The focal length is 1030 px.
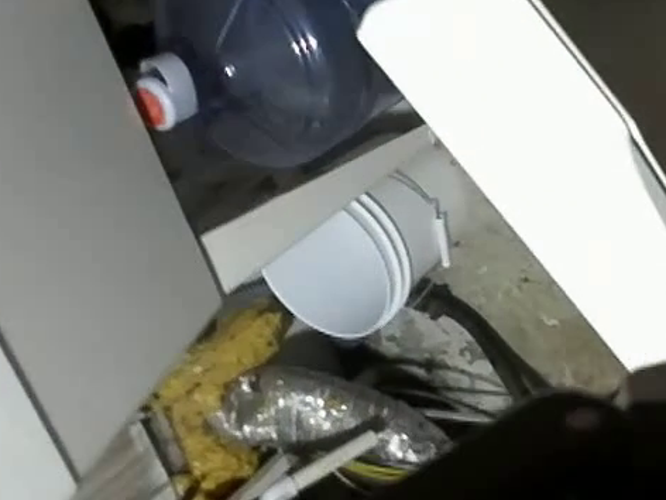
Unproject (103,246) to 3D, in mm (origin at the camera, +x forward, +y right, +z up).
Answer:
(1070, -214, 4)

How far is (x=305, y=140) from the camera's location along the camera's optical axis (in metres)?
1.223

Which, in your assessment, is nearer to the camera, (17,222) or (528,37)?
(528,37)

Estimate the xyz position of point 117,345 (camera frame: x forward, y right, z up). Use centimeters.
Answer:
(108.3, -20.3, -9.2)

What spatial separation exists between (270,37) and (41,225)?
33.1 cm

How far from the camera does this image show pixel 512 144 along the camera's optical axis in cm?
35.4

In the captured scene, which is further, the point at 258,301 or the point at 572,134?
the point at 258,301

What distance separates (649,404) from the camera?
127 millimetres

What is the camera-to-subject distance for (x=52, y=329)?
1016 millimetres

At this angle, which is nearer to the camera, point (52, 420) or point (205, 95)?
point (52, 420)

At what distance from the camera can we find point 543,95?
33.4 centimetres

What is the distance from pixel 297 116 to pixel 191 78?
0.122m

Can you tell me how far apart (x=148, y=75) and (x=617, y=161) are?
91.9 centimetres

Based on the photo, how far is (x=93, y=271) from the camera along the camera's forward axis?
41.66 inches

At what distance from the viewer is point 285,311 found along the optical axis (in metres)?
1.790

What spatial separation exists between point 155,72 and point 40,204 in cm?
24.2

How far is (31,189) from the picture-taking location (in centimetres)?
100.1
